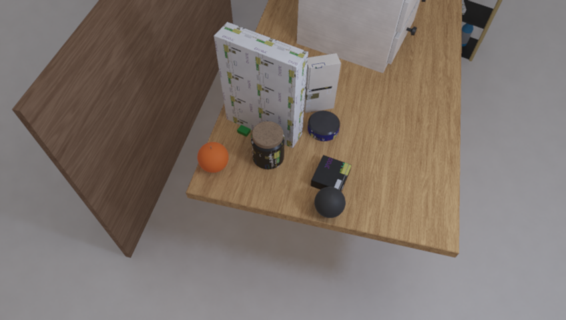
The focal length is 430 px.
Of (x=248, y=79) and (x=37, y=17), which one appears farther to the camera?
(x=37, y=17)

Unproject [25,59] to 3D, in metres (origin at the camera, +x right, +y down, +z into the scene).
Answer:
(-1.304, -0.513, 2.173)

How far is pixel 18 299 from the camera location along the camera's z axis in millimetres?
1493

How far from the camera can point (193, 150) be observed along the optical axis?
186.0 cm

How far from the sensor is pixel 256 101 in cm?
105.0

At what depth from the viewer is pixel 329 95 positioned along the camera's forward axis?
3.799 feet

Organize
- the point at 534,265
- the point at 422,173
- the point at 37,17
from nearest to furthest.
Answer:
the point at 422,173
the point at 534,265
the point at 37,17

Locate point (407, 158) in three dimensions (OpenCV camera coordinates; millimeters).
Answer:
(324, -4, 1114)

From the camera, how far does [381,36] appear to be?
119.4cm

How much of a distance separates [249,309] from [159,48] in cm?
95.0

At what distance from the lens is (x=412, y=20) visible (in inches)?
53.25

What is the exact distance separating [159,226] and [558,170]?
1.67 m

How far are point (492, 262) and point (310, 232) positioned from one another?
0.68 metres

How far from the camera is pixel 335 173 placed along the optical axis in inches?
41.31

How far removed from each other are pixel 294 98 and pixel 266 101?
9.0 cm

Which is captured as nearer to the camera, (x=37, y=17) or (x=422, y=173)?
(x=422, y=173)

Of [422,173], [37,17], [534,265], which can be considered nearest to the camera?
[422,173]

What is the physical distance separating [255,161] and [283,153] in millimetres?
74

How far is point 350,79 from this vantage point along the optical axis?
1.27 m

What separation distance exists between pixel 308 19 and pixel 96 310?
3.920 ft

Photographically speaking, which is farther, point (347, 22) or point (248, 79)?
point (347, 22)

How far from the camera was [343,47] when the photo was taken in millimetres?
1285

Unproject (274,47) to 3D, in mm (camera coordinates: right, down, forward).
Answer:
(-18, -244, 926)
